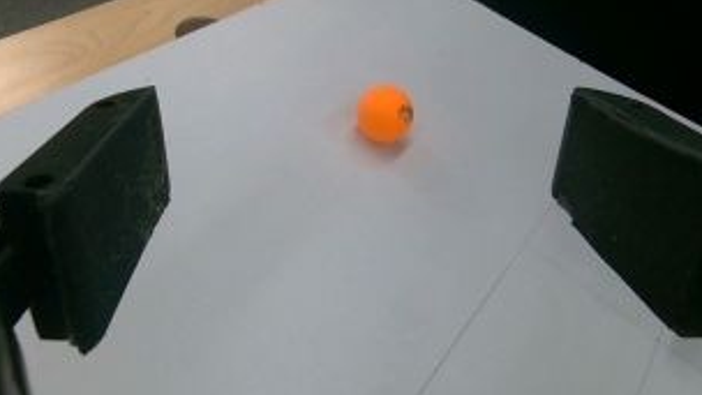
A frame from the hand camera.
the orange ball at (386,112) grasp width (cm): 3.6
